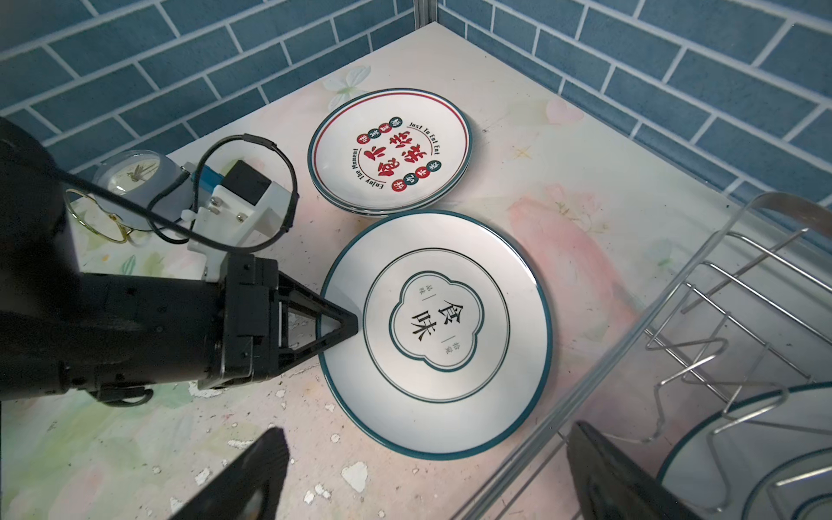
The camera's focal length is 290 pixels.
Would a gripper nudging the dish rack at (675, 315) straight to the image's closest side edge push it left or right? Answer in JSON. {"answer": "right"}
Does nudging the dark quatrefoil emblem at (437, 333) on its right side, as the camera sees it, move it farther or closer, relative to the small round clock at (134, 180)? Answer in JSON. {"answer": "closer"}
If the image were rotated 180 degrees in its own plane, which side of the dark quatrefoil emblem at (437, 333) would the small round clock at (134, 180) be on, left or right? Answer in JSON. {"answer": "right"}
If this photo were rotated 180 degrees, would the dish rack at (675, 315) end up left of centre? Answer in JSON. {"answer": "yes"}
